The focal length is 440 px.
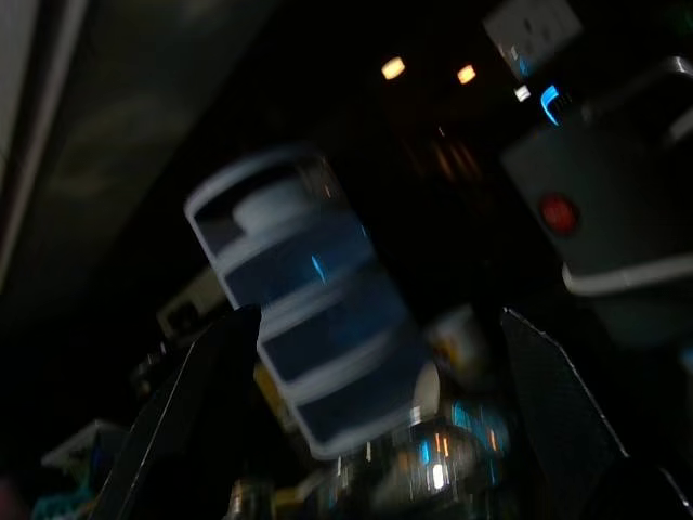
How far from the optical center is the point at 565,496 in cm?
7.6

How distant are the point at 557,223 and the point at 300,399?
395 millimetres

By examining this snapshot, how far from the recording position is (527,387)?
93 millimetres

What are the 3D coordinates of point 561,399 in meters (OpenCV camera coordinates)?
(0.041, 0.028, 0.081)

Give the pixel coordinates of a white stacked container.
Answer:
(309, 335)

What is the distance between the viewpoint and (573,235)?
0.430m

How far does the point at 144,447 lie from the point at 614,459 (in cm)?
7.1

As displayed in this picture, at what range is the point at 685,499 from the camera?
0.060m

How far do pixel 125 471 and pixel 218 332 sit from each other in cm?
3.3

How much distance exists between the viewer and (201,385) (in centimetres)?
7.6

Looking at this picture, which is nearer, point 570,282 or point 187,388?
point 187,388

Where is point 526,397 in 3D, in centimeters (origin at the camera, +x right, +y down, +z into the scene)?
(3.9, 3.2, 9.3)

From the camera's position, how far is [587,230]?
419mm

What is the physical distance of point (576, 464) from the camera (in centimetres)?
7.3

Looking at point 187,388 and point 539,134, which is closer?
point 187,388

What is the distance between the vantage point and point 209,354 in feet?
0.275

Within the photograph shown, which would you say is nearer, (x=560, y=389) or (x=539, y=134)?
(x=560, y=389)
